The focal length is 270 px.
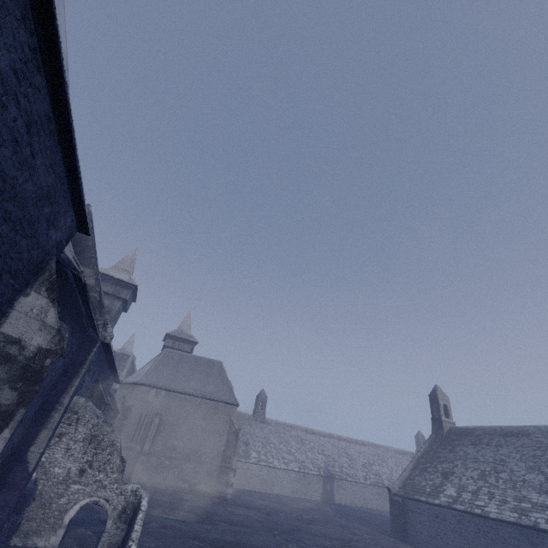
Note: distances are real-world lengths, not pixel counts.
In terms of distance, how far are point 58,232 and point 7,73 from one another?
3233mm

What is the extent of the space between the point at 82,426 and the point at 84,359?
2.68 meters

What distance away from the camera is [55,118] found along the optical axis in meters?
4.22

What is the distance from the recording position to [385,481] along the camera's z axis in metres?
43.1

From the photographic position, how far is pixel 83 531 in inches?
452

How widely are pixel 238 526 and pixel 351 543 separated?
7603 millimetres

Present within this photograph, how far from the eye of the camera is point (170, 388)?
2717cm

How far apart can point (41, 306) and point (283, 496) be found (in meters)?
40.9

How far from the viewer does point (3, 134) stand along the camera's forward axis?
3.44 meters

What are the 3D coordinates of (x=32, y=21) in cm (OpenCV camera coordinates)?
(-283, -297, 322)

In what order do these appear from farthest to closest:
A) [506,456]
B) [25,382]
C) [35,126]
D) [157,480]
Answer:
[157,480], [506,456], [25,382], [35,126]

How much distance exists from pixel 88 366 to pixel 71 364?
0.72 meters

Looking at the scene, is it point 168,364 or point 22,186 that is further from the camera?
point 168,364

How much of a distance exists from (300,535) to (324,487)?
2553 cm

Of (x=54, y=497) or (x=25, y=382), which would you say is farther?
(x=54, y=497)

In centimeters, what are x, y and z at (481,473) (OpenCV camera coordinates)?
(1548, 1490, 2042)

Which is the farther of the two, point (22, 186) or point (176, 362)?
point (176, 362)

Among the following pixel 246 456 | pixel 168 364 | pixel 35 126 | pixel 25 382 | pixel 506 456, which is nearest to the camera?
pixel 35 126

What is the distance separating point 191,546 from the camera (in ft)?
39.5

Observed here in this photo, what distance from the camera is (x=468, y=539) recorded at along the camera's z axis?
1789 cm

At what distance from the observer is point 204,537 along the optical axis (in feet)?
44.7

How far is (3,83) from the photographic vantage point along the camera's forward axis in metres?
3.17

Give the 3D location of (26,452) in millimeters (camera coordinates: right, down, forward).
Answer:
(-8976, 6465, 9922)
